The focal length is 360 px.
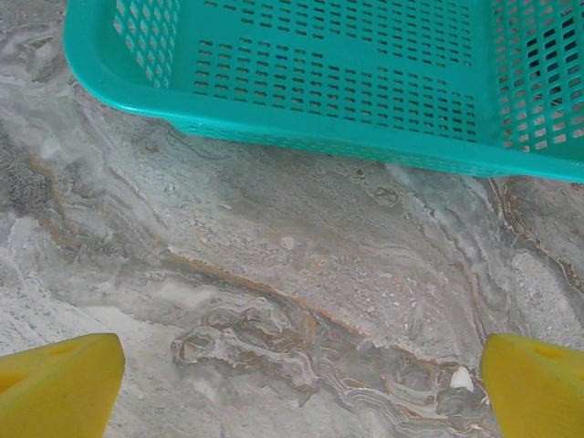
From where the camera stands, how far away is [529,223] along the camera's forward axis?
0.33m

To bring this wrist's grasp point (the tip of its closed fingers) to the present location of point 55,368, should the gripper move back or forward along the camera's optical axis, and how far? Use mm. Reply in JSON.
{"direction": "back", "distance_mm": 21}

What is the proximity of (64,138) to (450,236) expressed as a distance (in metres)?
0.31

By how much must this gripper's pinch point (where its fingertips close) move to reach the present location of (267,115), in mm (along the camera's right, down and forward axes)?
(-15, -85, 78)

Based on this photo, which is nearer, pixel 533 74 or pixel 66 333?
pixel 66 333

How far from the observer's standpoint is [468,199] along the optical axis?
31.9 cm

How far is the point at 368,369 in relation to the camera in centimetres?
26.9

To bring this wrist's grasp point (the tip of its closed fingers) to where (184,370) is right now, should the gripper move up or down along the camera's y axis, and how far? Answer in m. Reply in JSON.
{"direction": "down", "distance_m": 0.066}

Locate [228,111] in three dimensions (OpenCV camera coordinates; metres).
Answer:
(-0.032, -0.050, 0.166)

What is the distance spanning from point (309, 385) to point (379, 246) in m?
0.12

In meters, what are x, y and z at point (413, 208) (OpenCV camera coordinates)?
(0.099, -0.009, 0.303)

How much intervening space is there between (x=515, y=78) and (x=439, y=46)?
74mm

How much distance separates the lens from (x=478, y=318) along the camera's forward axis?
0.984 ft

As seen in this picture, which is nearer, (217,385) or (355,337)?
(217,385)

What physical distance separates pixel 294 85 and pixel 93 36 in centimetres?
16.2

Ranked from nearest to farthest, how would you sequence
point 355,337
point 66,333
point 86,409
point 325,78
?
point 86,409 → point 66,333 → point 355,337 → point 325,78

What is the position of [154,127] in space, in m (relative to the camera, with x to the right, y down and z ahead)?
(-0.104, -0.068, 0.262)

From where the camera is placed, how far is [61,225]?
0.23 m

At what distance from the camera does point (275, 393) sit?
0.25 metres

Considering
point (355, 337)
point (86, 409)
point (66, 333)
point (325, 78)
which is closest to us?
point (86, 409)

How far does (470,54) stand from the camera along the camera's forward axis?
1.136ft

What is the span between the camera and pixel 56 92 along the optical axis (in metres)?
0.25

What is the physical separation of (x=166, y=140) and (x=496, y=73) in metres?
0.30

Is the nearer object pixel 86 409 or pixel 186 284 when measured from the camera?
pixel 86 409

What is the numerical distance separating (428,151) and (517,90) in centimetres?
19.2

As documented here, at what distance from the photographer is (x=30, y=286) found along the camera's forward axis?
224 millimetres

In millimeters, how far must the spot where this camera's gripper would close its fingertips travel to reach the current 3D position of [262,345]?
171
